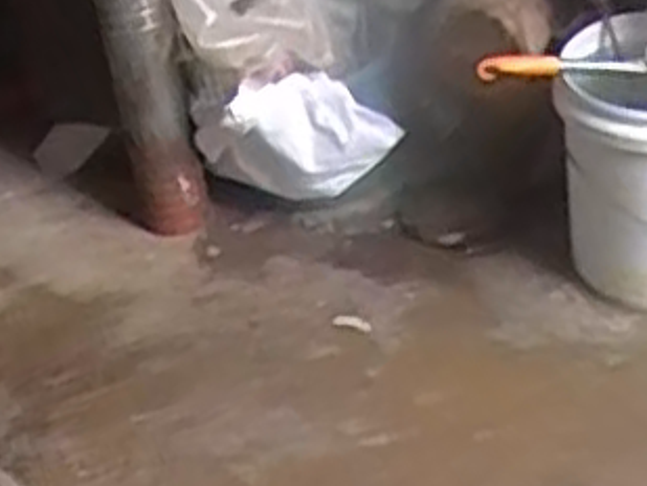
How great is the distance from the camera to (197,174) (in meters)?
2.212

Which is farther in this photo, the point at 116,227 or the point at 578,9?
the point at 116,227

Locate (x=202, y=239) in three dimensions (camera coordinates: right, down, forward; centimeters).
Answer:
(-21.4, -0.6, 221.3)

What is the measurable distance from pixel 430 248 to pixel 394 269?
6.8cm

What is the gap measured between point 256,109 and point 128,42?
23.8 cm

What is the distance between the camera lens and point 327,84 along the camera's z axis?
2.019 meters

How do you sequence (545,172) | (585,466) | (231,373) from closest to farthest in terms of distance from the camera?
(585,466)
(231,373)
(545,172)

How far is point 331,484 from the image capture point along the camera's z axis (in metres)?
1.768

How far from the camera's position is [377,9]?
214.1 cm

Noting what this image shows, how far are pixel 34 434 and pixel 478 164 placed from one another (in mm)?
861

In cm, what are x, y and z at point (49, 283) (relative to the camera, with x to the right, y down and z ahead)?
(-46.8, 6.9, 214.1)

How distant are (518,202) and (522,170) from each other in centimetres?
6.1

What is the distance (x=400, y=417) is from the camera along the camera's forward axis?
73.46 inches

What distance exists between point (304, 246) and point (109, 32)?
19.07 inches

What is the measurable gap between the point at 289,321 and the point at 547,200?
0.519 m

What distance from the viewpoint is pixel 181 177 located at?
2201 mm

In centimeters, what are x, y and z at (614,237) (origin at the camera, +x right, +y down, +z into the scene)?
(43.3, -0.8, 185.9)

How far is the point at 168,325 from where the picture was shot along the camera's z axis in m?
2.000

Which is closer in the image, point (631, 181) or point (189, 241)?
point (631, 181)

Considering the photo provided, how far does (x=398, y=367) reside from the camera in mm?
1948

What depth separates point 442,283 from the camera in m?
2.028

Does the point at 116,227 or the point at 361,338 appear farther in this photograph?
the point at 116,227

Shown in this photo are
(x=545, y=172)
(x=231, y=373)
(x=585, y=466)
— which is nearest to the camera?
(x=585, y=466)
